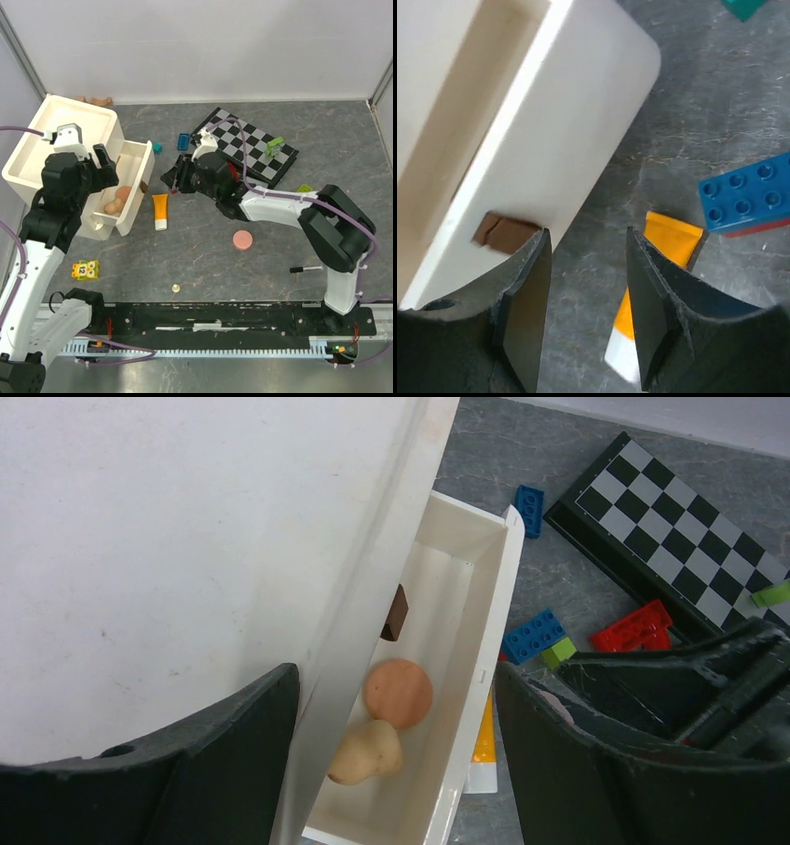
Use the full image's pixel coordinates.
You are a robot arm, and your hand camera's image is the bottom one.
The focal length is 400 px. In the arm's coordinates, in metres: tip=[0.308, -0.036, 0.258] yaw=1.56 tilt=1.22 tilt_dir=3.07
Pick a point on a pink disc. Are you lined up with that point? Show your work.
Pink disc: pixel (397, 693)
Going straight down, the gripper lands at: (362, 720)
Error right in the picture: about 0.027 m
Error up in the picture: about 0.019 m
Picture right, in the arm's axes = (cos(yaw), sin(yaw)) = (cos(1.56), sin(1.56)) = (0.011, 1.000)
Picture up, in the arm's axes = (-sin(yaw), cos(yaw)) = (-1.000, 0.011)
Move = error right * picture right + error up * picture up = 0.027 * (0.011, 1.000) + 0.019 * (-1.000, 0.011) = (-0.019, 0.027) m
Goal = tip + move = (0.308, -0.036) + (-0.019, 0.027) = (0.289, -0.009) m
Length of the move = sqrt((-0.019)^2 + 0.027^2) = 0.033 m
Lined up (within 0.02 m)? 0.033 >= 0.02, so no
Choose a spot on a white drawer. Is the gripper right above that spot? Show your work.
White drawer: pixel (445, 602)
Going straight down, the gripper lands at: (362, 720)
Error right in the picture: about 0.069 m
Error up in the picture: about 0.099 m
Picture right, in the arm's axes = (cos(yaw), sin(yaw)) = (cos(1.56), sin(1.56)) = (0.011, 1.000)
Picture up, in the arm's axes = (-sin(yaw), cos(yaw)) = (-1.000, 0.011)
Move = error right * picture right + error up * picture up = 0.069 * (0.011, 1.000) + 0.099 * (-1.000, 0.011) = (-0.098, 0.070) m
Goal = tip + move = (0.308, -0.036) + (-0.098, 0.070) = (0.210, 0.034) m
Length of the move = sqrt((-0.098)^2 + 0.070^2) = 0.120 m
Lined up (within 0.02 m)? 0.120 >= 0.02, so no
